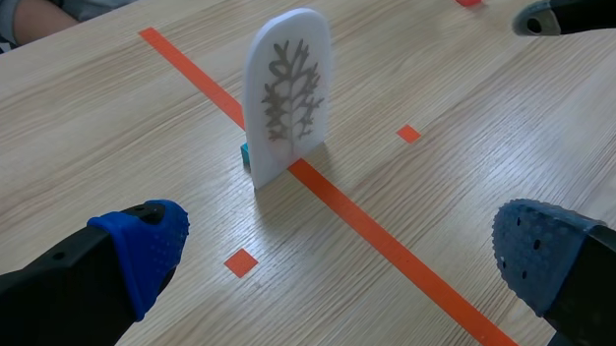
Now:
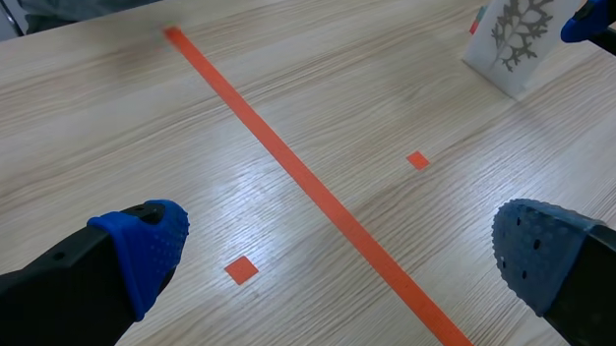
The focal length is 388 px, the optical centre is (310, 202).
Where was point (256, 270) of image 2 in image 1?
[255, 262]
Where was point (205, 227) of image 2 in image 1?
[201, 224]
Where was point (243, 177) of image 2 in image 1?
[234, 170]
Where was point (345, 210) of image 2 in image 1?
[339, 192]
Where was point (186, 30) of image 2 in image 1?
[162, 30]
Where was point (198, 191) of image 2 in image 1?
[190, 189]
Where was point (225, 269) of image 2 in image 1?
[225, 264]
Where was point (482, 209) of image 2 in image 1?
[478, 176]
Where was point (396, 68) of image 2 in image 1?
[378, 42]
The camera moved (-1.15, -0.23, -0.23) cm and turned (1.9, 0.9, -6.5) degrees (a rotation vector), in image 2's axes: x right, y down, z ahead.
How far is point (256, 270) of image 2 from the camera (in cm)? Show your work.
Same point in image 1: (255, 262)
Lens distortion: small
Without the rotation = (255, 262) rotated by (-1.9, -0.9, 6.5) degrees = (241, 268)
Shift in x = 241 - 256 = -15 px
Pixels from centre = 241 - 310 = -69 px
Depth = (focal length * move right - pixels from centre * move ahead) / shift = (388 * (-1.15) - (-69) * (-0.23)) / (-15) = (-446.2 - 15.87) / (-15) = -462.07 / (-15) = 30.8 cm
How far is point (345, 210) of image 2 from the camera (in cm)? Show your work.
Same point in image 1: (339, 192)
Lens distortion: small
Without the rotation = (339, 192) rotated by (-1.9, -0.9, 6.5) degrees = (333, 208)
Shift in x = 333 - 345 = -12 px
Pixels from centre = 333 - 310 = 23 px
Depth = (focal length * move right - pixels from centre * move ahead) / shift = (388 * (-1.15) - 23 * (-0.23)) / (-12) = (-446.2 - (-5.29)) / (-12) = -440.91 / (-12) = 36.7 cm
